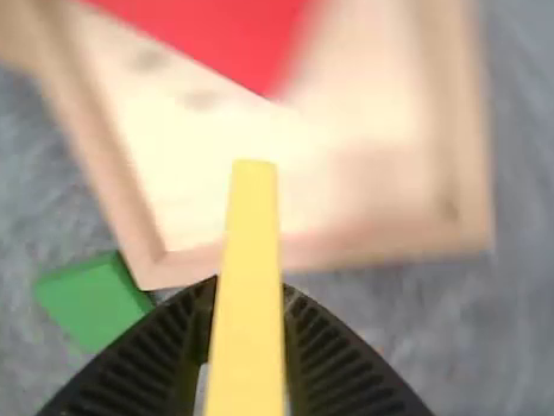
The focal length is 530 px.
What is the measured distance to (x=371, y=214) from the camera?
0.579ft

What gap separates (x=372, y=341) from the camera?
8.05 inches

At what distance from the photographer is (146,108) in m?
0.17

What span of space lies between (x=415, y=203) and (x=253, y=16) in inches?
3.06

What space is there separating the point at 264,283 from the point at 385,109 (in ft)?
0.24

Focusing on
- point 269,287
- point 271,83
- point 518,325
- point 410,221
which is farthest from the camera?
point 518,325

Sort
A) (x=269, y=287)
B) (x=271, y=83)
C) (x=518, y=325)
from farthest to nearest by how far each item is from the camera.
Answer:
(x=518, y=325), (x=271, y=83), (x=269, y=287)

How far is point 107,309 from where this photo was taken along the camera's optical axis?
195 mm

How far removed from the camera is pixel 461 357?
0.20 meters

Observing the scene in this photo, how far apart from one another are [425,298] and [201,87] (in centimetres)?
10.7

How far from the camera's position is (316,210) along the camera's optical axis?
178 mm

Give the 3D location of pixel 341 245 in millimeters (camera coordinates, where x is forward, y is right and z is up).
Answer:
(176, 21, -12)

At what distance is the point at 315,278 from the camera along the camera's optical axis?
7.61 inches

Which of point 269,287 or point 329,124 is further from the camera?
point 329,124

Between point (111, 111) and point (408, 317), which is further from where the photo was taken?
point (408, 317)

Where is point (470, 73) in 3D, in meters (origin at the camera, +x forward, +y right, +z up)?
(0.151, 0.054, 0.038)

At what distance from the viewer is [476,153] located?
162 millimetres

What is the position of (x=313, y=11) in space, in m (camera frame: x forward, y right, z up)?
(0.141, 0.010, 0.052)

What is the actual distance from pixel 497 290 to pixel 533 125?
6.1cm

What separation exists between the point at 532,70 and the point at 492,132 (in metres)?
0.02

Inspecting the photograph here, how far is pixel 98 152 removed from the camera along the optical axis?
6.55 inches

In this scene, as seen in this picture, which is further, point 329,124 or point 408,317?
point 408,317

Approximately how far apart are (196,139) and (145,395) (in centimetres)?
9.5
